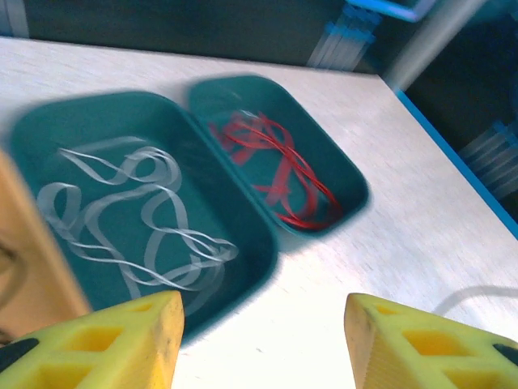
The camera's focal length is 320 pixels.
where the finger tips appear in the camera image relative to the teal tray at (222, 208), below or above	below
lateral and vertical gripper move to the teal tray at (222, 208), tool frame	left 1.8 inches / down 3.7 inches
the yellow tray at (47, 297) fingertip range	9.2 inches
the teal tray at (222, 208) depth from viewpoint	13.3 inches
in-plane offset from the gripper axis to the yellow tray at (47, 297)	left 6.7 inches / down 4.4 inches
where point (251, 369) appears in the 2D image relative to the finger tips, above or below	below
